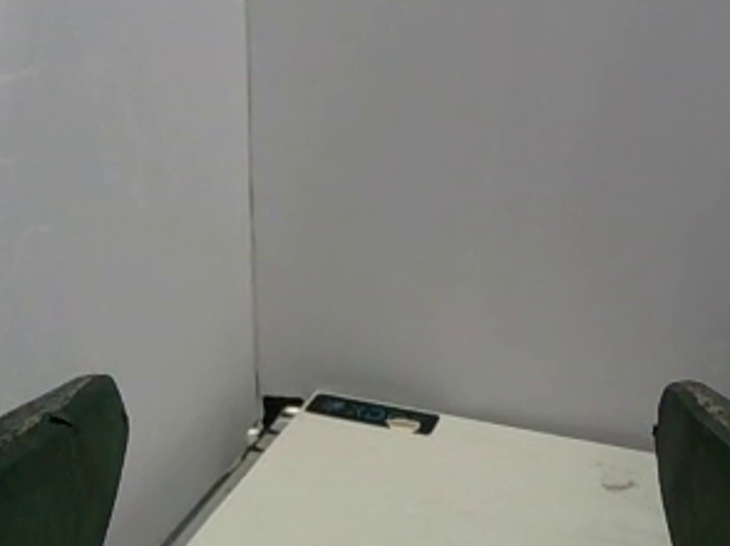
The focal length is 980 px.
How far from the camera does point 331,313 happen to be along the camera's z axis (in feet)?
2.693

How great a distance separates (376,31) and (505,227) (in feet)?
0.576

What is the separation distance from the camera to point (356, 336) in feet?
2.692

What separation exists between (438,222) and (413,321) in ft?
0.294

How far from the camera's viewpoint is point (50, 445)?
12.4 cm

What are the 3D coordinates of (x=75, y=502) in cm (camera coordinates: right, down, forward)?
(-3.9, 3.1, 13.3)

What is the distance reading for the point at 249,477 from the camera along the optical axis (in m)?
0.728

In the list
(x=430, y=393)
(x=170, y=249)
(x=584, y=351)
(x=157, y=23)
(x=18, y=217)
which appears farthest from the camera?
(x=430, y=393)

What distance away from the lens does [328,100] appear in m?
0.753

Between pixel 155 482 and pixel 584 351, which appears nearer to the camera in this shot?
pixel 155 482

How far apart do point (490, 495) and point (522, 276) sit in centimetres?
16.9

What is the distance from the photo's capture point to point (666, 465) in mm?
142

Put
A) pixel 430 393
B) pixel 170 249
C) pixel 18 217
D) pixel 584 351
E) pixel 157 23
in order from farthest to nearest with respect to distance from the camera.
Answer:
pixel 430 393
pixel 584 351
pixel 170 249
pixel 157 23
pixel 18 217

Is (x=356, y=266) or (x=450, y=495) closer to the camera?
(x=450, y=495)

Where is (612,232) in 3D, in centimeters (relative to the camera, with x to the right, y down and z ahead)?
(18.5, -3.0, 72.0)

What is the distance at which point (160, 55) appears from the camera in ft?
2.060

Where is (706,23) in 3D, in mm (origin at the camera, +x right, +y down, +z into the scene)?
(231, -169, 648)

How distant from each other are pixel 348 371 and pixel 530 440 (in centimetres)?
16.6

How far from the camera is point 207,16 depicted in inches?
26.79

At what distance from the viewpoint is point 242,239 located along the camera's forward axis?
788 mm

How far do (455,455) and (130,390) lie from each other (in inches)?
10.14

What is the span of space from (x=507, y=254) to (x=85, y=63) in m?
0.348

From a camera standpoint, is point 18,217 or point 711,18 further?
point 711,18
